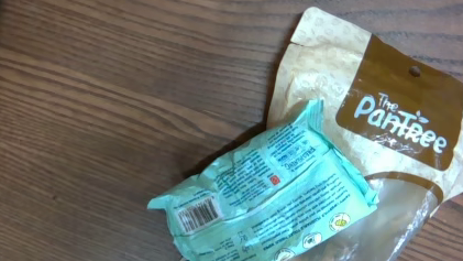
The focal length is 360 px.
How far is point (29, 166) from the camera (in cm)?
27.6
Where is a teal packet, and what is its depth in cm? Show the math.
Position in the image: (279, 194)
Opposite edges: (184, 254), (342, 155)
Size in pixels = √((342 - 184)² + (254 - 155)²) = 186 px
Actual size ≈ 11.4 cm
Distance = focal length × actual size / size in pixels = 360 × 11.4 / 186 = 22.1 cm
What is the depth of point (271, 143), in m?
0.21
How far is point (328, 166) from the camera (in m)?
0.20
